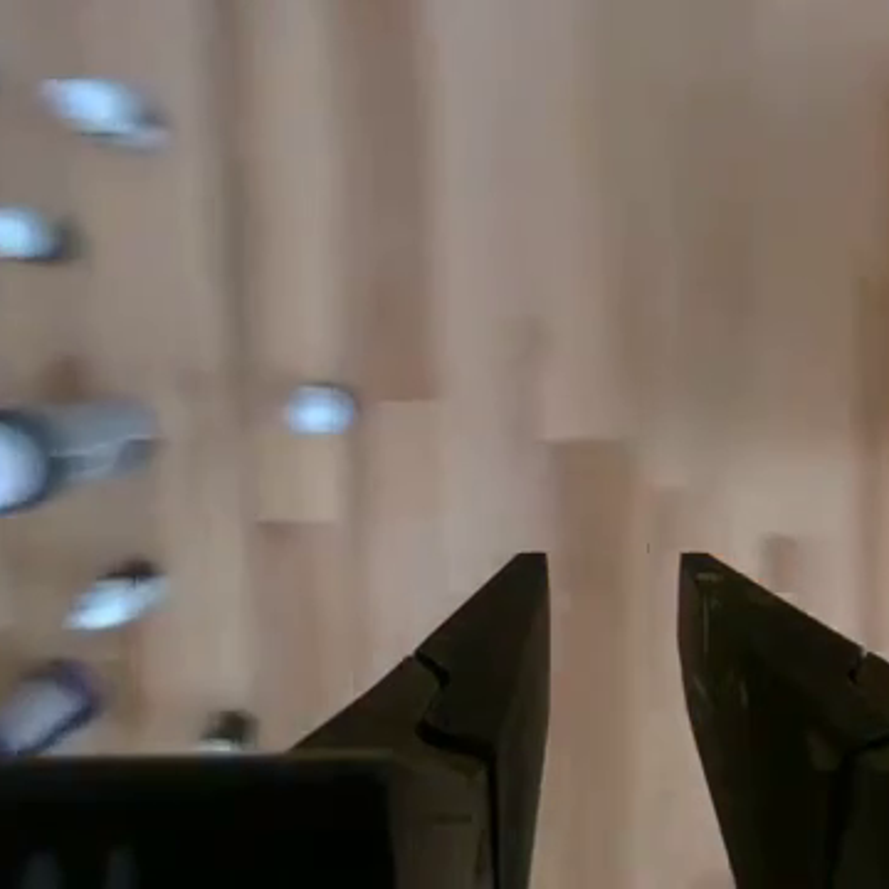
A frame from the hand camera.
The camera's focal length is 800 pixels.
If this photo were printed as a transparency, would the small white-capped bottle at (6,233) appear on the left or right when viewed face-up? left
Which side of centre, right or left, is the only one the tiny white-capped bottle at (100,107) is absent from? right
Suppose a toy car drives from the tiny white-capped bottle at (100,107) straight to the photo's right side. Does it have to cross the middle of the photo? yes
